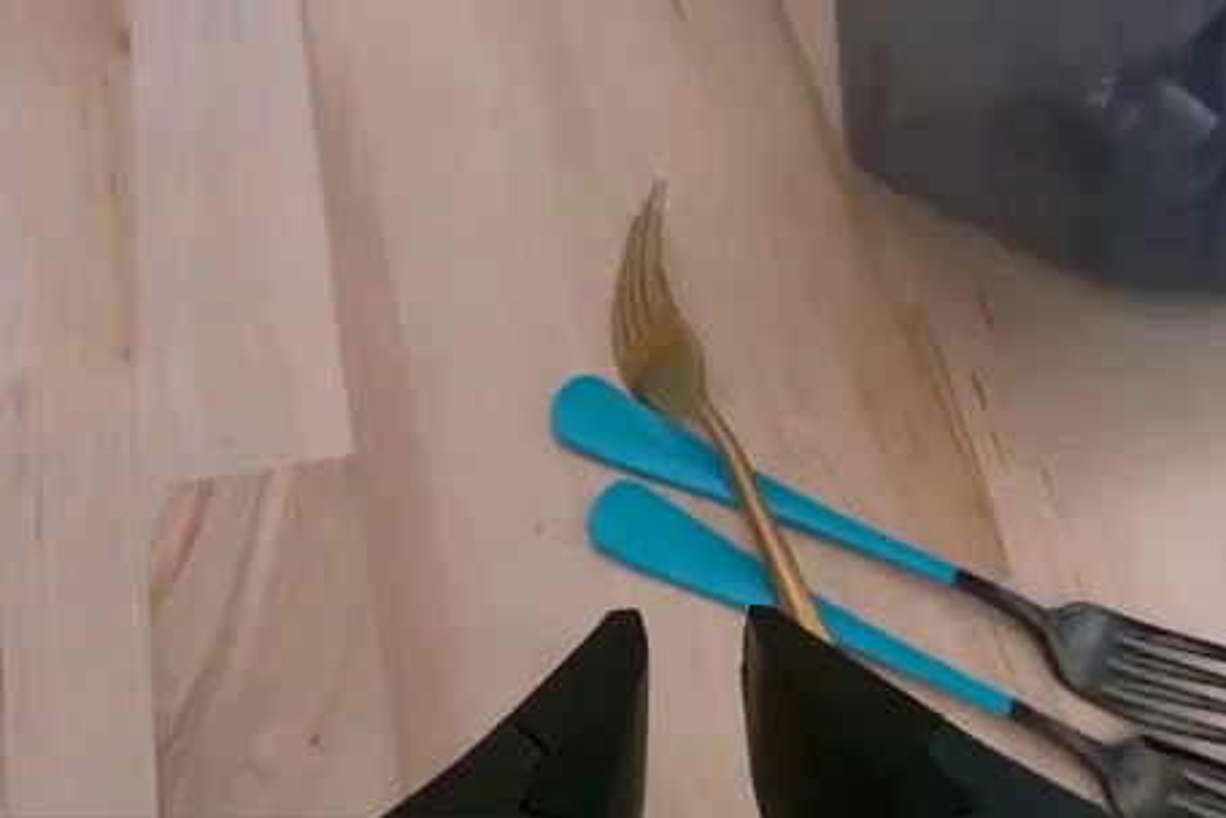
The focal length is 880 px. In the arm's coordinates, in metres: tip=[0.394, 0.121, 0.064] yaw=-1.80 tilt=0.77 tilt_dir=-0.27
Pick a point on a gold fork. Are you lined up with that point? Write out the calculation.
Gold fork: pixel (692, 406)
Spot straight below the gripper: (658, 729)
Offset right in the picture: about 0.009 m
Offset up in the picture: about 0.074 m
Picture right, in the arm's axes = (cos(yaw), sin(yaw)) = (cos(-1.80), sin(-1.80)) = (-0.227, -0.974)
Picture up, in the arm's axes = (-sin(yaw), cos(yaw)) = (0.974, -0.227)
Move = offset right * picture right + offset up * picture up = 0.009 * (-0.227, -0.974) + 0.074 * (0.974, -0.227) = (0.070, -0.026) m
Goal = tip + move = (0.394, 0.121) + (0.070, -0.026) = (0.464, 0.095) m
Length of the move = sqrt(0.070^2 + (-0.026)^2) = 0.075 m
Lined up (within 0.02 m)? 0.075 >= 0.02, so no
